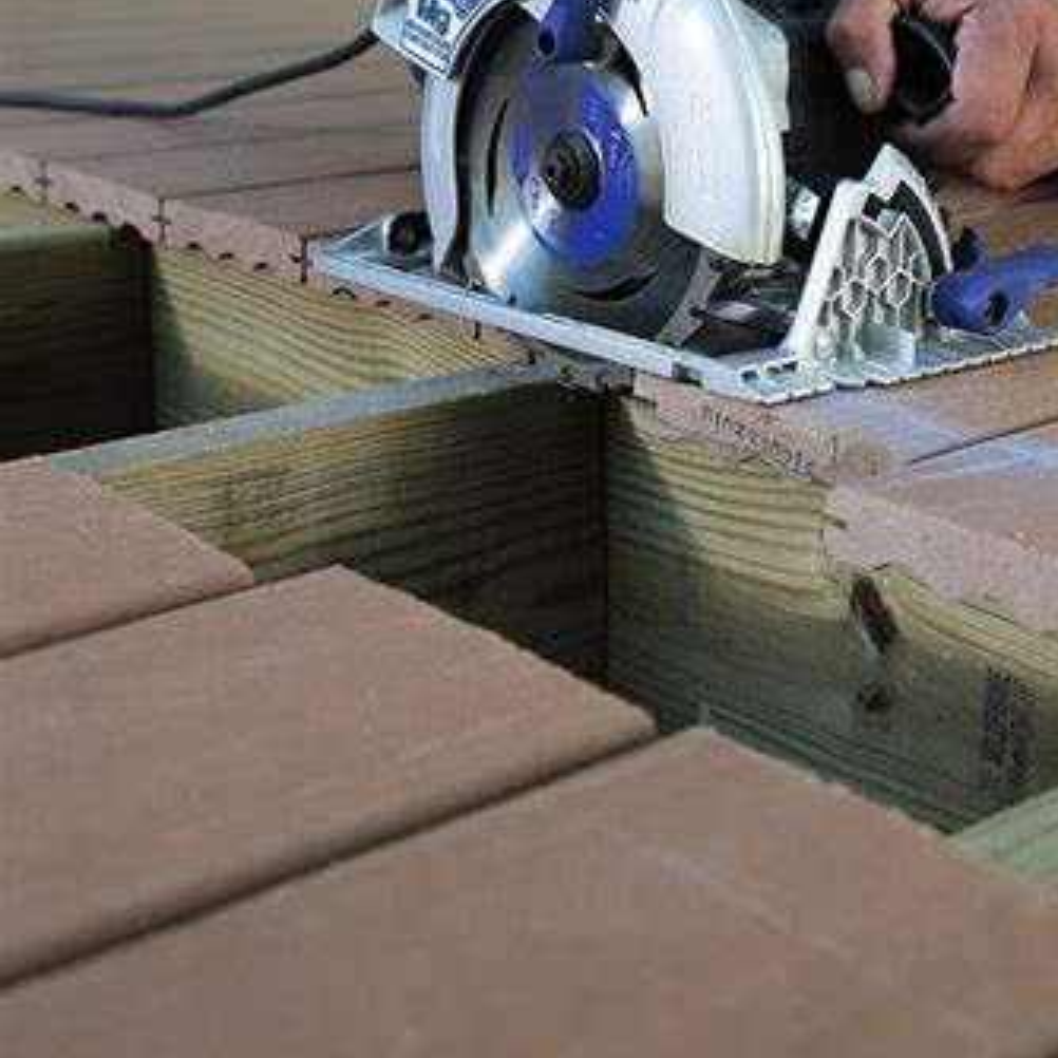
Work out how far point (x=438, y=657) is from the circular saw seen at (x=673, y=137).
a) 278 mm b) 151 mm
a

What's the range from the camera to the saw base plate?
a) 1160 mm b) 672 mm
a

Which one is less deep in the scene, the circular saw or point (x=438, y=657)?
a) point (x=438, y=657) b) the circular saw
a

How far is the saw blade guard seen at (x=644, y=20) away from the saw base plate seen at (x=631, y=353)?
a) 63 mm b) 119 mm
b

